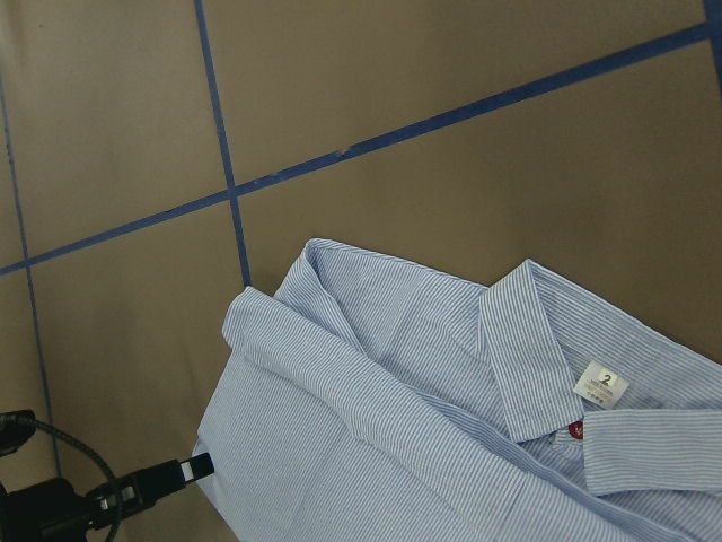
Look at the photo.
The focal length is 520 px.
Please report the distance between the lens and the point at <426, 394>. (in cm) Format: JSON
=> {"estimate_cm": 39.7}
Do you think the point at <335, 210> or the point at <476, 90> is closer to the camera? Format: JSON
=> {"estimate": "point at <476, 90>"}
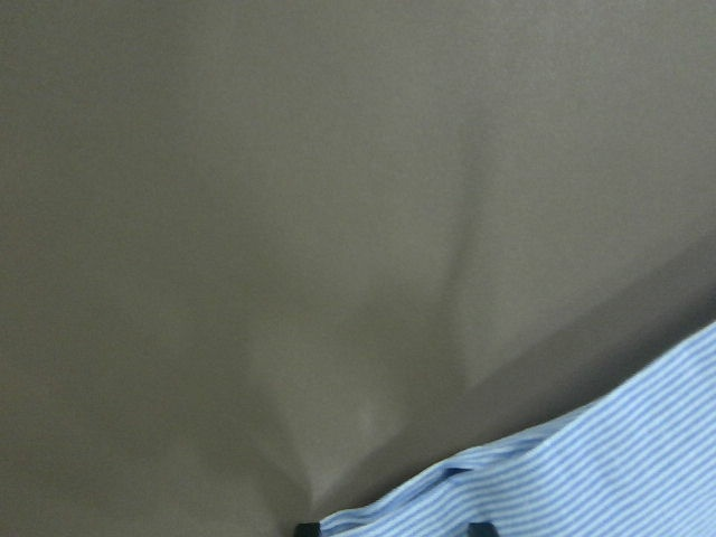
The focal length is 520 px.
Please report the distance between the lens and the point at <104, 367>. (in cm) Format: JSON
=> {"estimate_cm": 14.3}
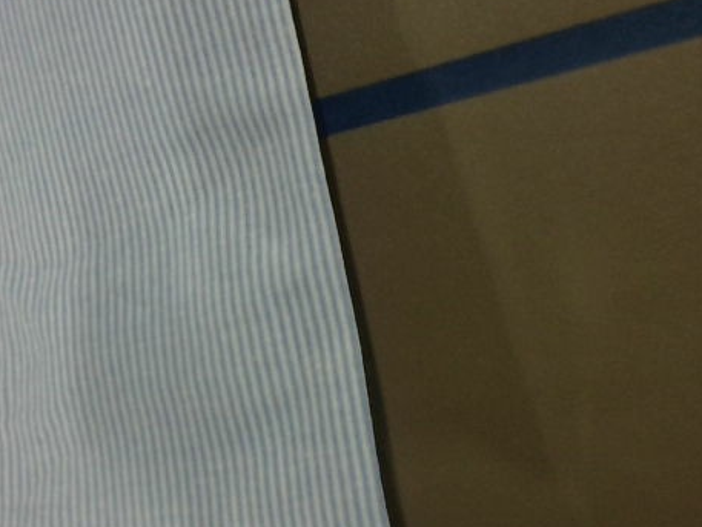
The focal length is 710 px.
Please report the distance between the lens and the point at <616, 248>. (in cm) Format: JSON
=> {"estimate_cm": 16.3}
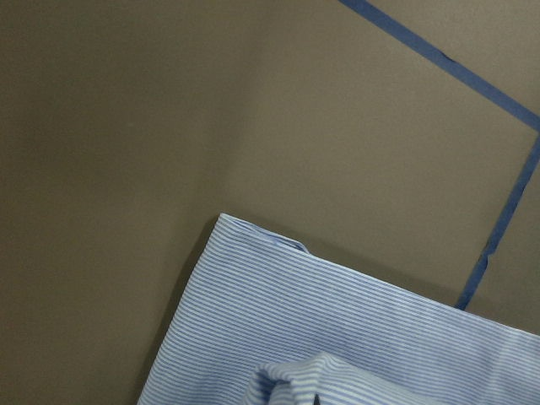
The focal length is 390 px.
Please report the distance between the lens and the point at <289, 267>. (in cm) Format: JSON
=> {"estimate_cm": 23.9}
